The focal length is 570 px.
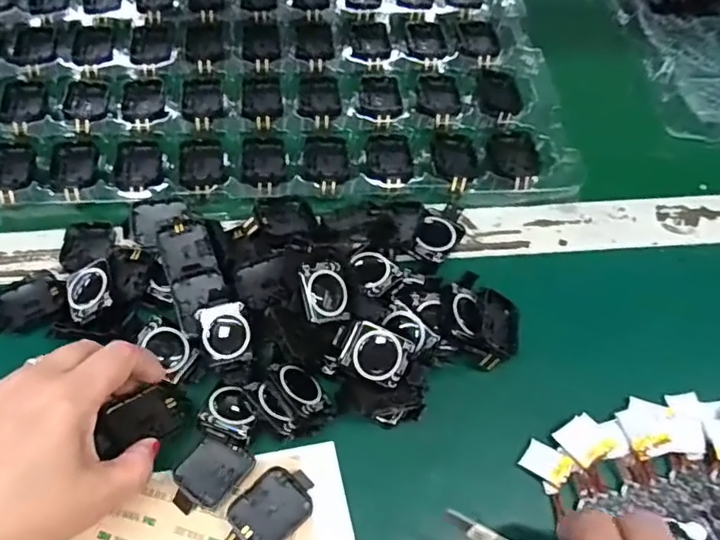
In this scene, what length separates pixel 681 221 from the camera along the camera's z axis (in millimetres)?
447

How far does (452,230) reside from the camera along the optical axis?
16.02 inches

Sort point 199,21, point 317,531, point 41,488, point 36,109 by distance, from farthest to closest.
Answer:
1. point 199,21
2. point 36,109
3. point 317,531
4. point 41,488

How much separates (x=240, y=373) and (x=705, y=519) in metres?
0.265

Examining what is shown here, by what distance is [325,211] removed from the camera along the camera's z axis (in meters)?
0.401

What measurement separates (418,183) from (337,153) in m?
0.064

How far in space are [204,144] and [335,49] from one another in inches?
5.76

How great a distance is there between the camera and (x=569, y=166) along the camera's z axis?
45.0cm

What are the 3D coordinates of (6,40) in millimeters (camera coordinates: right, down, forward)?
(-292, -190, 449)

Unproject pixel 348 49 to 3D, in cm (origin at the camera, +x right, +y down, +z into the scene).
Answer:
(-1.3, -18.2, 49.2)

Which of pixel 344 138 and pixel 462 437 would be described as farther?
pixel 344 138

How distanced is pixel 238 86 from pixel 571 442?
13.64 inches

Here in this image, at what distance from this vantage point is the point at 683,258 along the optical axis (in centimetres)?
42.5

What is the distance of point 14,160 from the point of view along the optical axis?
391 millimetres

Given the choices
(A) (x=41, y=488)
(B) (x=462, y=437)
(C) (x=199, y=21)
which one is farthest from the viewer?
(C) (x=199, y=21)

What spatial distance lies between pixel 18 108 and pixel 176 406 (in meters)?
0.278

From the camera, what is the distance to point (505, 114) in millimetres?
475

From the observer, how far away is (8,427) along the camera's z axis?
22.1 centimetres

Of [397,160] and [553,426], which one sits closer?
[553,426]

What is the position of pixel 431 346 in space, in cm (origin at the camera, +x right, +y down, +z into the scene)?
(4.0, 4.6, 34.5)

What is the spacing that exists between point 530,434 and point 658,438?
67 millimetres

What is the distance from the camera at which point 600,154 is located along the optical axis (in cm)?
50.1

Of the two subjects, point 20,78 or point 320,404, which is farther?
point 20,78
